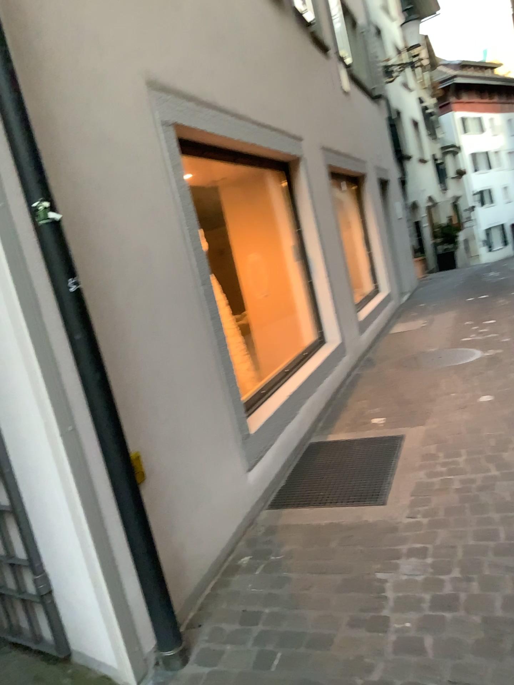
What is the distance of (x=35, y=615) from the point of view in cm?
228

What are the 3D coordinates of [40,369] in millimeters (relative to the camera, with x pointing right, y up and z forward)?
(-674, -107, 1792)

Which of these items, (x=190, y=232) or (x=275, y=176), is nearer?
(x=190, y=232)

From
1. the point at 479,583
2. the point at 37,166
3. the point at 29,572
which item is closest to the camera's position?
the point at 37,166

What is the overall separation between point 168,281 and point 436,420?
2125 mm

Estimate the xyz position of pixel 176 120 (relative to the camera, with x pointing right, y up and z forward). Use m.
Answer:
(-0.40, 1.08, 2.89)

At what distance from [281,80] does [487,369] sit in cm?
283

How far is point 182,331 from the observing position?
2559mm

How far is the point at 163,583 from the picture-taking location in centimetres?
202

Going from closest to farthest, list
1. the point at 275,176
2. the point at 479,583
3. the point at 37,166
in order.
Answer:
the point at 37,166
the point at 479,583
the point at 275,176

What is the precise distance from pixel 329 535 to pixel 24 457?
1399mm

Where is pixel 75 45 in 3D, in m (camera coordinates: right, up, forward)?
(-0.68, 1.09, 2.17)

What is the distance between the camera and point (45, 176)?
1.93 metres

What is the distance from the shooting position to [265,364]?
375cm

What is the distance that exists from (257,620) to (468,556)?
849 millimetres

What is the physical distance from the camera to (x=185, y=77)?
3014 millimetres

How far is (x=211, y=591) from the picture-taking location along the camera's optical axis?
2.38m

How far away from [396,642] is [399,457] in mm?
1503

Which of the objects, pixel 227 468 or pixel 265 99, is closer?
pixel 227 468

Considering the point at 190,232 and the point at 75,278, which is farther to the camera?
the point at 190,232

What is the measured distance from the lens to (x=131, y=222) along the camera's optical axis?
7.68ft

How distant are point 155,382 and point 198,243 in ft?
2.80

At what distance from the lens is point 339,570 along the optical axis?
2.35 metres
